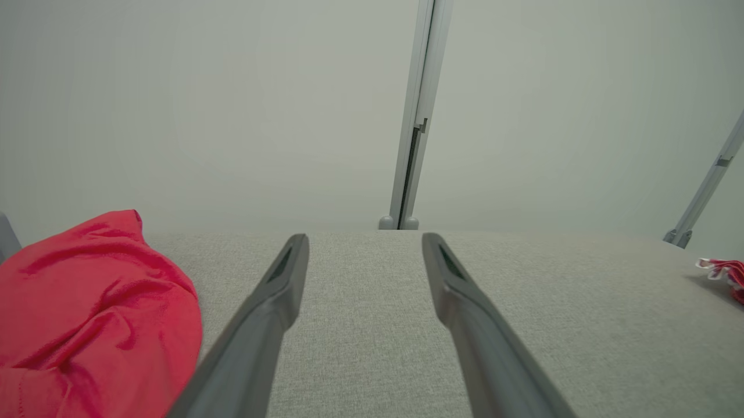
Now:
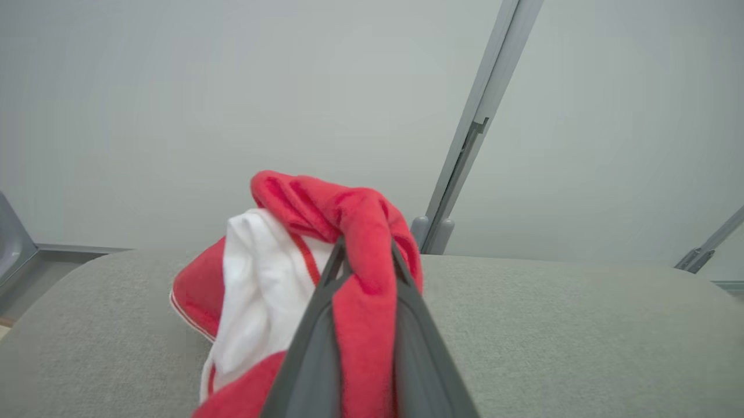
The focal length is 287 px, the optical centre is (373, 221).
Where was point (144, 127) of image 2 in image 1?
[150, 144]
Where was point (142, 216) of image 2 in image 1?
[148, 226]
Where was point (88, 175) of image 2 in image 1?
[104, 190]
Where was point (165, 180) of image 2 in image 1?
[167, 191]
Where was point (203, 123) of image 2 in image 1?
[197, 137]
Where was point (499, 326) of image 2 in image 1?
hidden
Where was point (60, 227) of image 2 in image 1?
hidden
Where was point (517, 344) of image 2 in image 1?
hidden
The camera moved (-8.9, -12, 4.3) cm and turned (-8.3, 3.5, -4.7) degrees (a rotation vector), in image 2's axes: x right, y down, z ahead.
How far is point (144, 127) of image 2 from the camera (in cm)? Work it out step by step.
In image 1: (150, 144)
Lens distortion: too large to triangulate
Estimated depth ≈ 49.1 cm
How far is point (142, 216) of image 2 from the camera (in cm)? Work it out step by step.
In image 1: (148, 226)
Lens distortion: small
With the camera's turn undone = (148, 226) rotated by (8.3, -3.5, 4.7) degrees = (117, 163)
Disparity in y = 163 − 216 = -53 px
Pixels from centre = 163 − 221 = -58 px
Depth = (focal length × move down − pixels from centre × move ahead) ÷ disparity = (287 × (-12) − (-58) × 4.3) ÷ (-53) = (-3444 − (-249.4)) ÷ (-53) = -3194.6 ÷ (-53) = 60.3 cm
